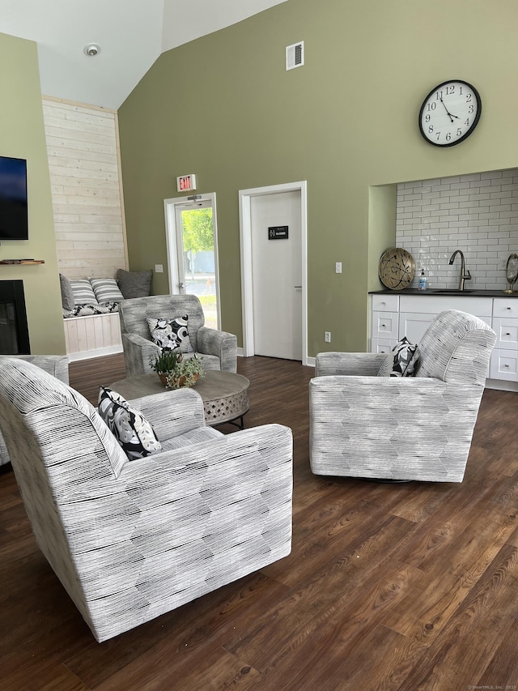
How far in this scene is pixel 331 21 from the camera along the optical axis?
514 cm

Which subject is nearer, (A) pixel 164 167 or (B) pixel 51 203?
(B) pixel 51 203

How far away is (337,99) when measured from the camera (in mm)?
5234

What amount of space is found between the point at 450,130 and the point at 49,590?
458 cm

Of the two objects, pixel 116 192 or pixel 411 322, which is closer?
pixel 411 322

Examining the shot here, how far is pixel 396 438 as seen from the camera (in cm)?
278

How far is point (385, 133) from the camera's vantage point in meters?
4.98

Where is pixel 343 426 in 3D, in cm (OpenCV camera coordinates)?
(46, 44, 281)

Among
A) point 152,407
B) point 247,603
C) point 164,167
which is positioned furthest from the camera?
point 164,167

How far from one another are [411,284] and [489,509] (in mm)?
3316

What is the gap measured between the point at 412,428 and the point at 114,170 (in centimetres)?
640

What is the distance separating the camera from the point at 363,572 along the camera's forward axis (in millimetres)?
2145

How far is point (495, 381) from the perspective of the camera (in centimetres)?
479

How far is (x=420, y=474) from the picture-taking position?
281cm

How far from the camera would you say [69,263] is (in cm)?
720

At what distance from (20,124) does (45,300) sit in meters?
1.81

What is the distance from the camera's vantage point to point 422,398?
8.89 ft

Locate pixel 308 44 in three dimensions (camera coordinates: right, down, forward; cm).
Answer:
(52, -312, 536)

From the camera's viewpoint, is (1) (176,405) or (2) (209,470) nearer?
(2) (209,470)

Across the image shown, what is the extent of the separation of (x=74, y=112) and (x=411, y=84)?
14.9ft

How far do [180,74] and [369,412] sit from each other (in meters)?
5.63

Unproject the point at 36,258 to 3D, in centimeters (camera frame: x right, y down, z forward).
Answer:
(-237, -93, 547)

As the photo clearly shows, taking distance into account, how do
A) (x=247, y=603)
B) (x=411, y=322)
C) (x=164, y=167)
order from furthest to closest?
(x=164, y=167) → (x=411, y=322) → (x=247, y=603)
